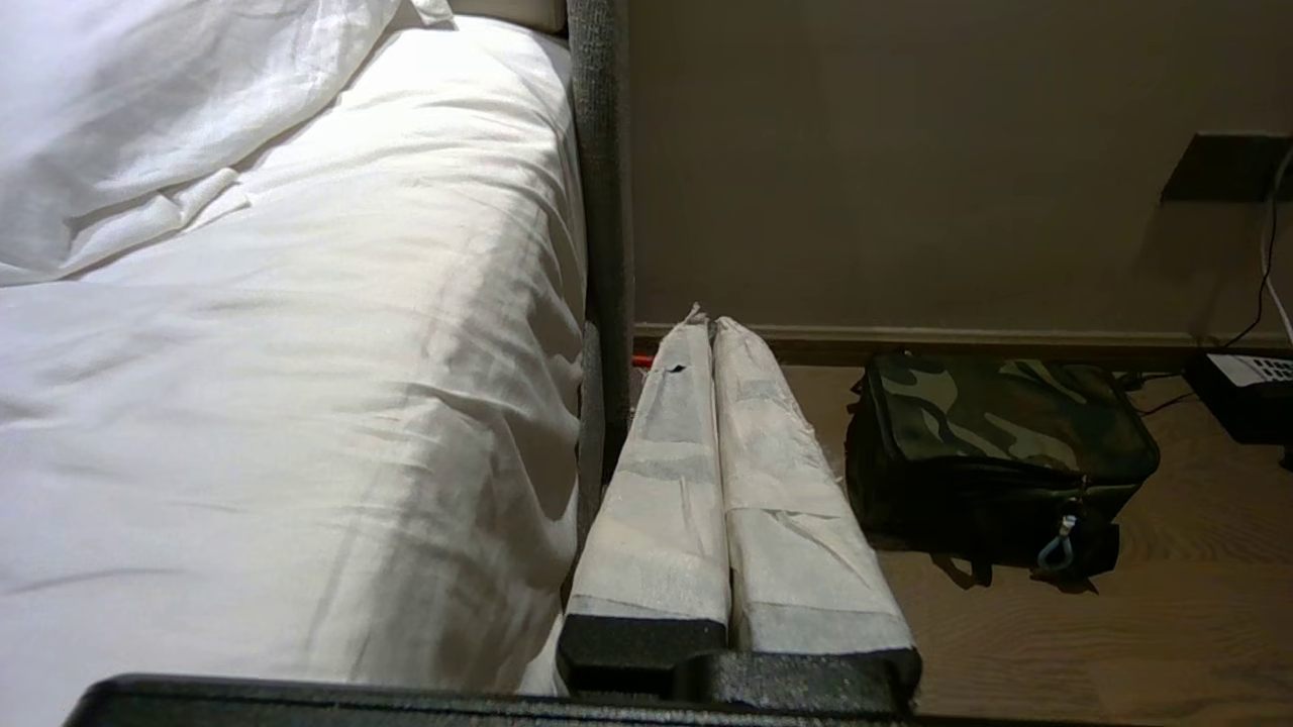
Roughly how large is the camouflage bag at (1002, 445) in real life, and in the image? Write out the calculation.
Actual size ≈ 26.2 cm
Edges: (996, 564), (1007, 359)
Size in the image = √((1007 - 996)² + (564 - 359)²) = 205 px
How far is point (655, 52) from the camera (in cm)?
78.4
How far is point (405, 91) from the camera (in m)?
0.472
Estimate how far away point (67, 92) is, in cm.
32.4
